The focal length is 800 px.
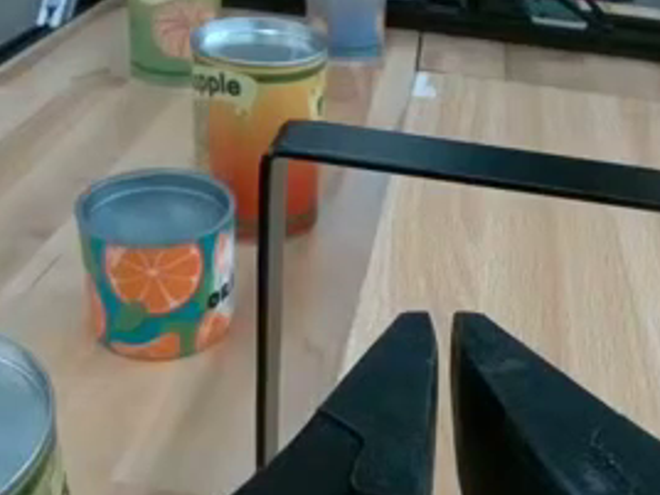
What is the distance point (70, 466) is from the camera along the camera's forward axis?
0.920ft

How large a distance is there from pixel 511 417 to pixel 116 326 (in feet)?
0.885

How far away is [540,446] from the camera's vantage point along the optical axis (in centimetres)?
6.8

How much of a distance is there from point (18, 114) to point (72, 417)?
26.1 cm

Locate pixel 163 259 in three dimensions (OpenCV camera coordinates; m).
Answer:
(-0.062, 0.004, 0.311)

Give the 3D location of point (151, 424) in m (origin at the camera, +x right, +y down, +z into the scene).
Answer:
(-0.063, 0.063, 0.291)

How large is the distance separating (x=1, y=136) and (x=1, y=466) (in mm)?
333

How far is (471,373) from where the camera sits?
0.088 m

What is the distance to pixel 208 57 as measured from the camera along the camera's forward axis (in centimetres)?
37.4

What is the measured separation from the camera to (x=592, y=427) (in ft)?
0.236

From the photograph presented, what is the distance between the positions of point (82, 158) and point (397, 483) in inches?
16.32

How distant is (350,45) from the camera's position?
0.645 metres

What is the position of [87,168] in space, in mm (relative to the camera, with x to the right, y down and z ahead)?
(-130, -43, 441)

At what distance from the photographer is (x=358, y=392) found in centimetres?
8.1

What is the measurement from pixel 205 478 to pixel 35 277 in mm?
134

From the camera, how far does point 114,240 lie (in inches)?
12.06

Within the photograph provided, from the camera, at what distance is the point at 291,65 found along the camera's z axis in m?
0.367
